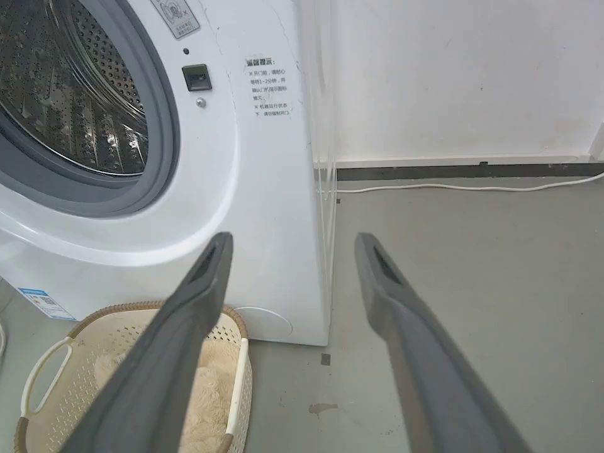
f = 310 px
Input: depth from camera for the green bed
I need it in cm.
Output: can't see any green bed
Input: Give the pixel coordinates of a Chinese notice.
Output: (268, 88)
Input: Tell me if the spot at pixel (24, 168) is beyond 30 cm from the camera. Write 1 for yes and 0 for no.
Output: 1
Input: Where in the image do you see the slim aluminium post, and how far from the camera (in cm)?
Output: not in view
